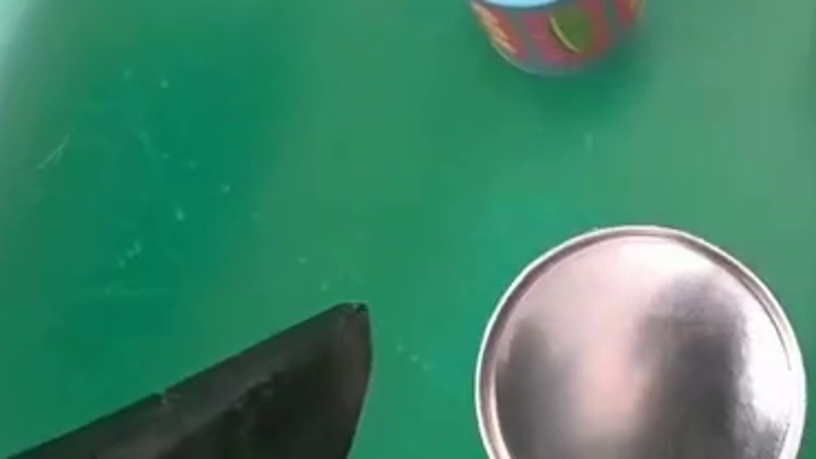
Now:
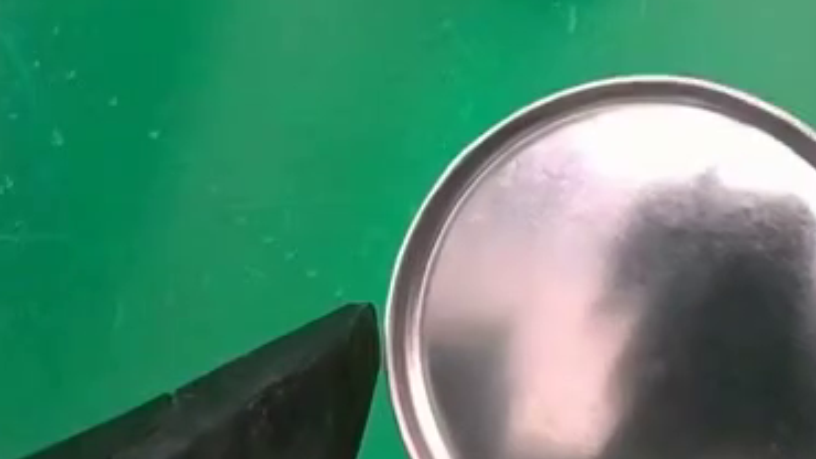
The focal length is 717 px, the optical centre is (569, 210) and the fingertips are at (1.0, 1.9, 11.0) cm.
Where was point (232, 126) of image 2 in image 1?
[317, 208]
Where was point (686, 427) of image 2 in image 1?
[661, 446]
